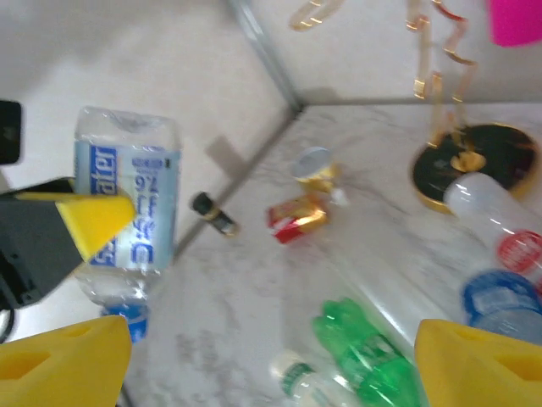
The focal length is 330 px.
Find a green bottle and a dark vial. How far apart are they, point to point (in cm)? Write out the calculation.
Green bottle: pixel (378, 373), depth ~ 30.9 cm
Dark vial: pixel (204, 205), depth ~ 60.8 cm
Offset in the image plane ~ 27.2 cm
Depth offset = 60.8 - 30.9 = 29.9 cm
Total distance = sqrt(offset in the image plane**2 + depth offset**2) = sqrt(27.2**2 + 29.9**2) = 40.4 cm
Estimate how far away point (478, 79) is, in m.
0.534
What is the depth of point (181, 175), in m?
0.757
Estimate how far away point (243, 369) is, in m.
0.457
